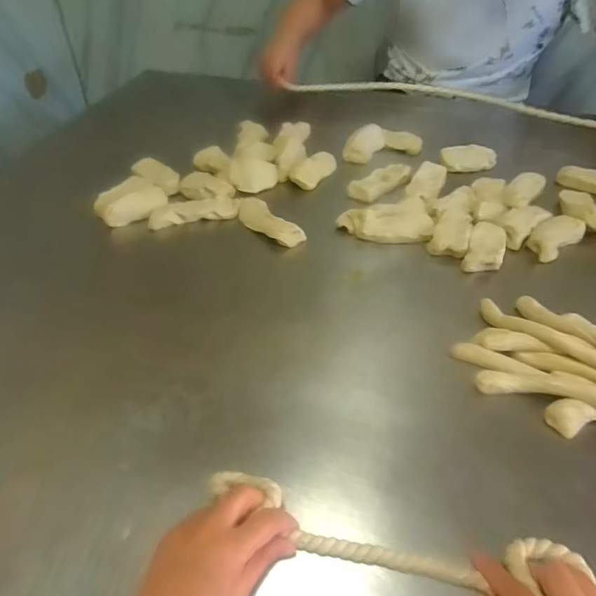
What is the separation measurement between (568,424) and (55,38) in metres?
1.916

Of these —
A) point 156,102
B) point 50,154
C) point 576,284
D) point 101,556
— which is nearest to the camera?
point 101,556

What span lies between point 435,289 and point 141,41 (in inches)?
57.61

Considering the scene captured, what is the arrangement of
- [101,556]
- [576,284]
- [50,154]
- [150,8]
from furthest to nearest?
1. [150,8]
2. [50,154]
3. [576,284]
4. [101,556]

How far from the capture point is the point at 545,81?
145.7 cm

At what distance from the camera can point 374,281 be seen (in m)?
0.663

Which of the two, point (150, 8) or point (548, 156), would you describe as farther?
point (150, 8)

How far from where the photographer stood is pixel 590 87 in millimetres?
1401

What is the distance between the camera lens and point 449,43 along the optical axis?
1187mm

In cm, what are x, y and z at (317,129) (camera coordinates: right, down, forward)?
(5.3, -46.3, 131.1)

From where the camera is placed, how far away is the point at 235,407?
19.46 inches

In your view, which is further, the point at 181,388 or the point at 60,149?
the point at 60,149

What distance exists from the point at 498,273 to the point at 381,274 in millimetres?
164

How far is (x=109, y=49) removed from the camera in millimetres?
1647

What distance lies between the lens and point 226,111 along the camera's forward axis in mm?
1603

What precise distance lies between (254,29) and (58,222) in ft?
3.280

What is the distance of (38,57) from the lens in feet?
5.230

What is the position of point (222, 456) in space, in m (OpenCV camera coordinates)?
(-0.071, 0.149, 0.451)

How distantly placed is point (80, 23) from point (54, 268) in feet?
3.463

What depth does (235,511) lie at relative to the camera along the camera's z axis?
359 millimetres

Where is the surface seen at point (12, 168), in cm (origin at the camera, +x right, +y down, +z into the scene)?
(-60.9, -27.7, 102.1)

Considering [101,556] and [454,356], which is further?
[454,356]

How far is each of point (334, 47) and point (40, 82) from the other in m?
0.989
